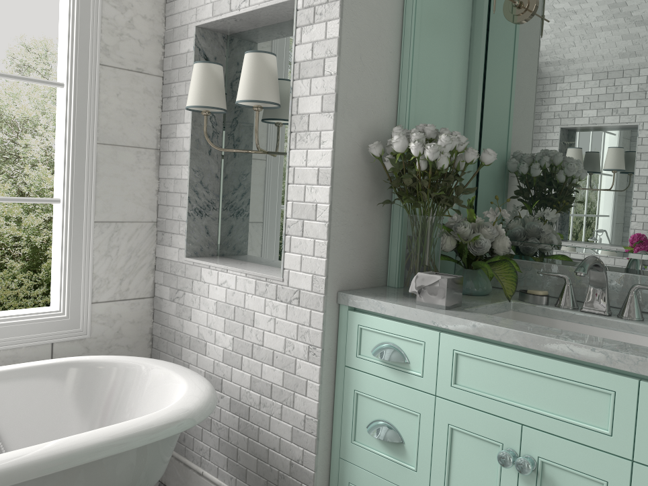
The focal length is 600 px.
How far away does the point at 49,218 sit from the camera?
7607mm

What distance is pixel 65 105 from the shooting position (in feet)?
8.69

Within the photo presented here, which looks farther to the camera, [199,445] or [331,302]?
[199,445]

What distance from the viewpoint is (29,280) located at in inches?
296

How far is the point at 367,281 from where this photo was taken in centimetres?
237

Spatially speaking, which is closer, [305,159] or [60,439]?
[60,439]

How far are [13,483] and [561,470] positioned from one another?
4.84 ft

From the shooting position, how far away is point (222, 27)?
2753 millimetres

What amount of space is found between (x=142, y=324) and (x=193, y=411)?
111 centimetres

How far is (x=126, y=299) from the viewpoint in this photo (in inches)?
116

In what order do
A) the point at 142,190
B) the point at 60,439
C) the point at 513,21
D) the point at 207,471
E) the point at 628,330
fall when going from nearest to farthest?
the point at 60,439
the point at 628,330
the point at 513,21
the point at 207,471
the point at 142,190

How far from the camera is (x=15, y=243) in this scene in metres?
7.35

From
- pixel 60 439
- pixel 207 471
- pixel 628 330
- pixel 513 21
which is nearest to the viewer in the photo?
pixel 60 439

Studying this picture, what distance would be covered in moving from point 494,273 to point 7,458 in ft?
5.45

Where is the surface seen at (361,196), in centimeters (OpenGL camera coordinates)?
(14, 18, -229)

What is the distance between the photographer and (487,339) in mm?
1870

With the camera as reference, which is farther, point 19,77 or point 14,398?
point 19,77

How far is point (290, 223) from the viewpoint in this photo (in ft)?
7.61

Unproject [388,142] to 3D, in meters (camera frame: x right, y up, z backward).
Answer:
(0.24, 0.38, -2.25)

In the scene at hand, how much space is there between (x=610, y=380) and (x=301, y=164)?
1274mm

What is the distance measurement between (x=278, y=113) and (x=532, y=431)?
64.7 inches

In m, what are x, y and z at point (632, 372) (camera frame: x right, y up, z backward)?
(0.79, -0.33, -1.53)

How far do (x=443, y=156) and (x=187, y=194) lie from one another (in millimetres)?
1304
